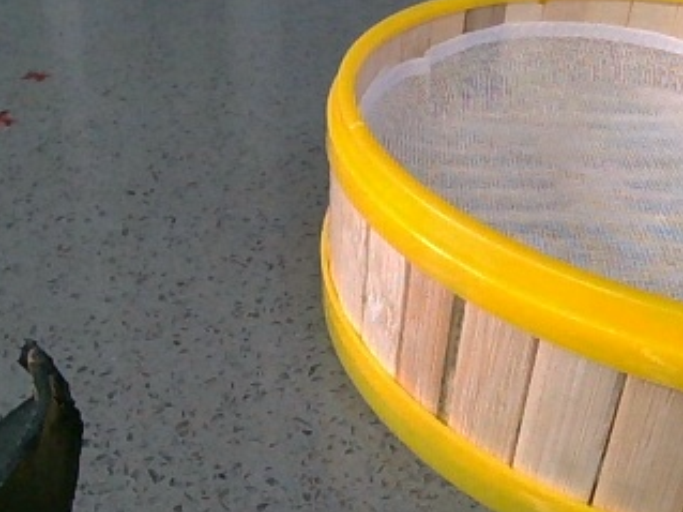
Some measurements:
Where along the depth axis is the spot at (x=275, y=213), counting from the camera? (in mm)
approx. 305 mm

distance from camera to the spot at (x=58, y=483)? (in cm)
approx. 9.3 cm

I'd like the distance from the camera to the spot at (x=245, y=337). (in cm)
approx. 24.6 cm

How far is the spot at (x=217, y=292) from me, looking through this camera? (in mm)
approx. 264 mm

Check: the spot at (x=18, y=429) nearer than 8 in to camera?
yes

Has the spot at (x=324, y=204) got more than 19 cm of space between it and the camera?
yes

